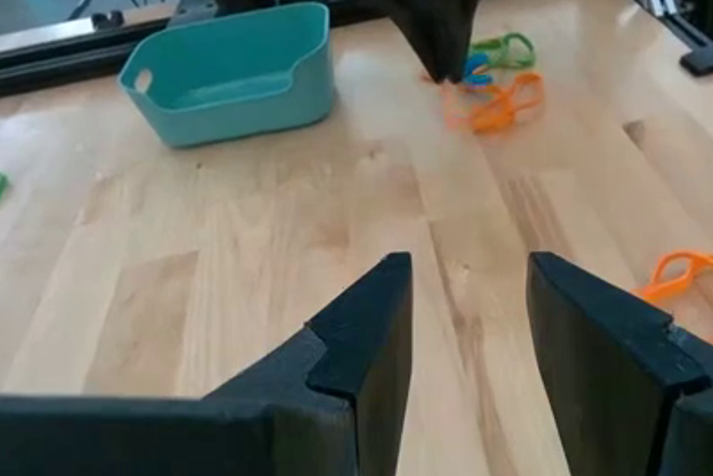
The teal basket @ (227,77): nearer than 0.19 meters to the end effector's fingertips? True or false?
Answer:
False.
